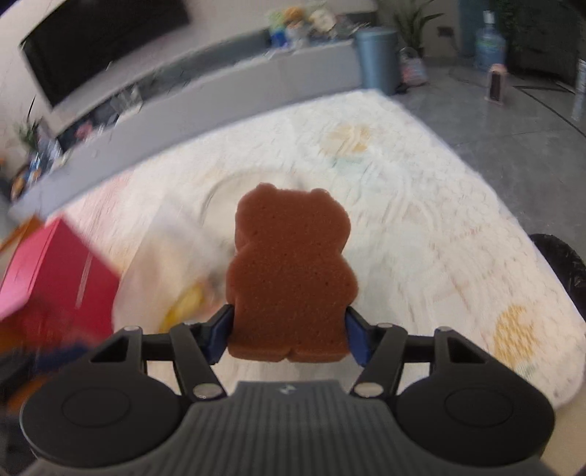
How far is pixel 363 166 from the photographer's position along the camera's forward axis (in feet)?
1.038

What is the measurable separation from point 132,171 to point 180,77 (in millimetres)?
1411

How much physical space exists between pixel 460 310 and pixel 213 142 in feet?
1.502

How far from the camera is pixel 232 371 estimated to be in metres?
0.200

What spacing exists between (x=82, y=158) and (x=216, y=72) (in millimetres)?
1084

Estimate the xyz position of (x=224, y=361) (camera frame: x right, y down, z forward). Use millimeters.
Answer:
(-53, 95, 207)

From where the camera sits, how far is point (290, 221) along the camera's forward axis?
0.134 metres

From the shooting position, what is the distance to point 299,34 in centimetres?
127.6

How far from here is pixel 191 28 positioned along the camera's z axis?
3.986 ft

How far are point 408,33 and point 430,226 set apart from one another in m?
1.792

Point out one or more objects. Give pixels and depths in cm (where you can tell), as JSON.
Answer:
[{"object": "lace-covered worktop", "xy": [421, 227]}, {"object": "brown bear-shaped sponge", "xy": [291, 274], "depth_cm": 11.9}]

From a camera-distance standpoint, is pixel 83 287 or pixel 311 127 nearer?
pixel 83 287

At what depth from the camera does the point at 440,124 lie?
104.4cm

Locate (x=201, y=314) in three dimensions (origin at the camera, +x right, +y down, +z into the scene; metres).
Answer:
(-0.070, 0.056, 0.210)

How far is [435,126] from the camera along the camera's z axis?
1.040 meters

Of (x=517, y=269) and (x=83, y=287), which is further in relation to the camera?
(x=83, y=287)

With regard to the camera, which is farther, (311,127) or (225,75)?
(225,75)

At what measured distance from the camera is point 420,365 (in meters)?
0.156
